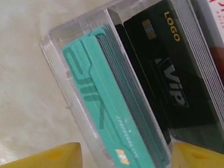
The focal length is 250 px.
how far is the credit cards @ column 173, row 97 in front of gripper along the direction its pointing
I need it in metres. 0.051 m forward.
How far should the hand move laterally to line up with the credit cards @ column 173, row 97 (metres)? 0.027 m to the right, more or less.
